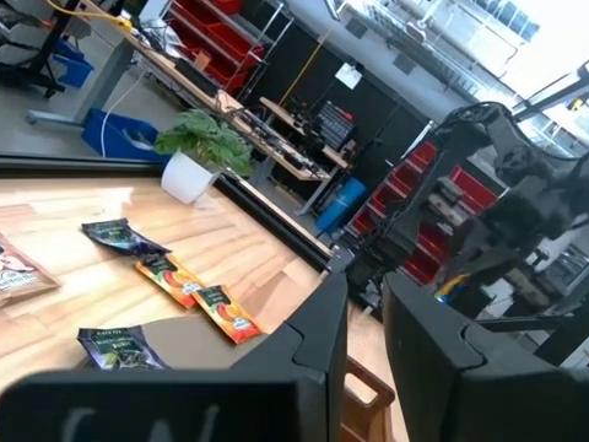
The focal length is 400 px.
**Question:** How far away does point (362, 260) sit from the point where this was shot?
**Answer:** 2.5 ft

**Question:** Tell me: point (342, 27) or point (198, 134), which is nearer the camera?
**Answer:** Point (198, 134)

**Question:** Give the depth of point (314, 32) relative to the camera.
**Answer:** 15.5 ft

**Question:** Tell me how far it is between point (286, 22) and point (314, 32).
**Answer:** 1.2 ft

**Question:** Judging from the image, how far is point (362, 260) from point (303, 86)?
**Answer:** 14.3 ft

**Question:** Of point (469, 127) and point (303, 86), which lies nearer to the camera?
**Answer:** Point (469, 127)

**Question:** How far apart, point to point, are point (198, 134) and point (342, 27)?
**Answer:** 15.2 ft

